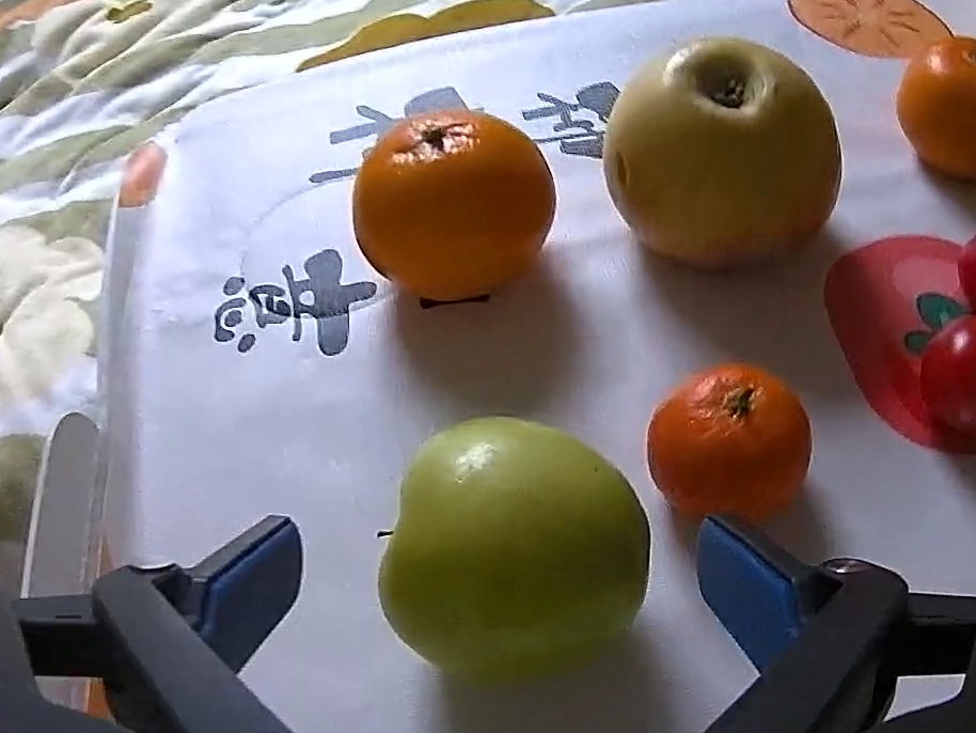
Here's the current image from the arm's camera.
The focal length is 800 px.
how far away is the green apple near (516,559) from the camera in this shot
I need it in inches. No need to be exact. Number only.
5
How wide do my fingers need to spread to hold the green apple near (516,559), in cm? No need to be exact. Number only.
5
